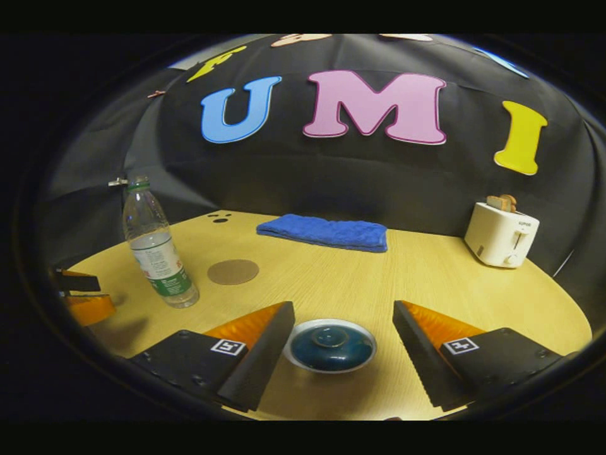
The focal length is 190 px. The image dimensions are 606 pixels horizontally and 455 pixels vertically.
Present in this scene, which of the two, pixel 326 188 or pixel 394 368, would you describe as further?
pixel 326 188

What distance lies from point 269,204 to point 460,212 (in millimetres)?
582

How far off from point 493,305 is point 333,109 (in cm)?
57.2

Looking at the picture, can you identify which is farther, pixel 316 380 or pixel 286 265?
pixel 286 265

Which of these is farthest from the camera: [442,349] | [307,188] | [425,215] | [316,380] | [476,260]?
[307,188]

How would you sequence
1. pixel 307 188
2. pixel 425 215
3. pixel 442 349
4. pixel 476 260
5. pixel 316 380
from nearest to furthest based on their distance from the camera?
pixel 442 349, pixel 316 380, pixel 476 260, pixel 425 215, pixel 307 188

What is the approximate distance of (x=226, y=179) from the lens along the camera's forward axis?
0.63 meters

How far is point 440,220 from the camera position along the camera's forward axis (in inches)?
16.74

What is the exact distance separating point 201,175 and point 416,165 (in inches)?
29.62

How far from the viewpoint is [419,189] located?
1.347ft

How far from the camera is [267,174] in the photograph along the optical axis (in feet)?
1.83

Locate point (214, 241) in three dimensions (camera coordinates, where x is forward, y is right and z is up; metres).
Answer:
(0.451, -0.231, -0.033)

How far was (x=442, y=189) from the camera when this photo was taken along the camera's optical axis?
0.38 metres

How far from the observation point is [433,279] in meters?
0.26

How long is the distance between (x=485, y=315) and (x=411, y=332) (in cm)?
21.4

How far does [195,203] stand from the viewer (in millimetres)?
713

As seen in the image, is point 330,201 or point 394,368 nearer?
point 394,368

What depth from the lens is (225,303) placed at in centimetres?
22.9

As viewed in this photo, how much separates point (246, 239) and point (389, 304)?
14.27 inches

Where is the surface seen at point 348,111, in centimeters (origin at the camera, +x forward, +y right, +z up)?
(36.0, 8.7, 31.8)

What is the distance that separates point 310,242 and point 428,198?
1.088ft

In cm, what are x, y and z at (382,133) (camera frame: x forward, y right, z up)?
(36.9, 17.0, 26.1)

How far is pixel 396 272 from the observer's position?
294 mm
